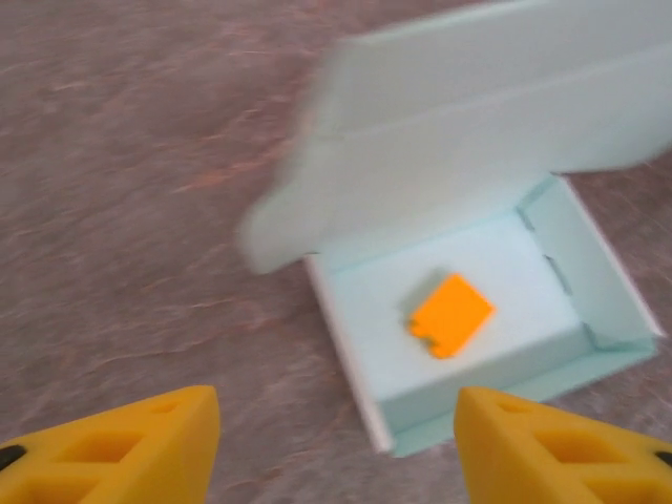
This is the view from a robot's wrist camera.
After mirroring the image left-to-right, on which side of the gripper, left or right, would the small orange brick at 448,319 sit?
Left
If the small orange brick at 448,319 were pushed directly away from the centre of the photo, which way would it move in the image, right or left?
Right
